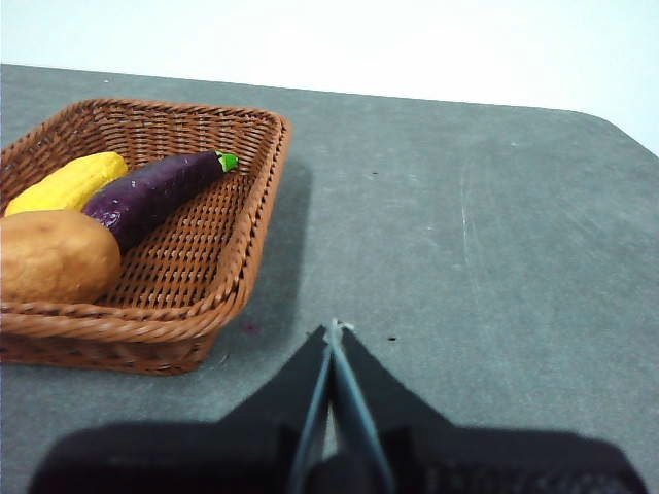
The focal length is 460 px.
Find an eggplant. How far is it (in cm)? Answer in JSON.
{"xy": [150, 195], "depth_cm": 32.4}
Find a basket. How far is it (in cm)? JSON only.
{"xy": [231, 284], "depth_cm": 22.8}
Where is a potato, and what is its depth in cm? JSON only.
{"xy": [51, 256], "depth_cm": 23.9}
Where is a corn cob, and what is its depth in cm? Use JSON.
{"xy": [67, 181], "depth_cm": 31.9}
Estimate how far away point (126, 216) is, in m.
0.303
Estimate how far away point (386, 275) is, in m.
0.352
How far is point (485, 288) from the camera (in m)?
0.349
